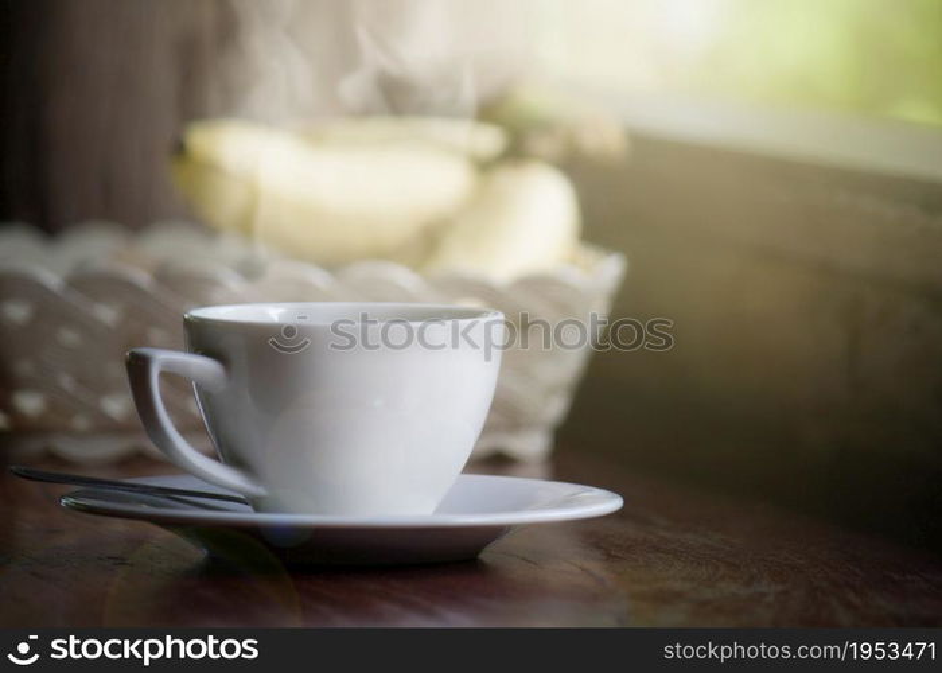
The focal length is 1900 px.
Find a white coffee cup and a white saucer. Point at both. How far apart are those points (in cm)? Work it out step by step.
White coffee cup: at (330, 400), depth ≈ 48.8 cm
White saucer: at (355, 535), depth ≈ 47.5 cm
Offset in the image plane ≈ 3.4 cm
Depth offset = 48.8 - 47.5 = 1.3 cm
Total distance = √(offset in the image plane² + depth offset²) = √(3.4² + 1.3²) = 3.6 cm
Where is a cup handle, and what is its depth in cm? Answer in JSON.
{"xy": [164, 426], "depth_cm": 48.2}
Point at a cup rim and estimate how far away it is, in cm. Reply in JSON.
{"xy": [337, 312], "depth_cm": 53.3}
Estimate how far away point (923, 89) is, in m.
0.77
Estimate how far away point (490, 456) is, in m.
0.75
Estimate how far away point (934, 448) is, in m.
0.71
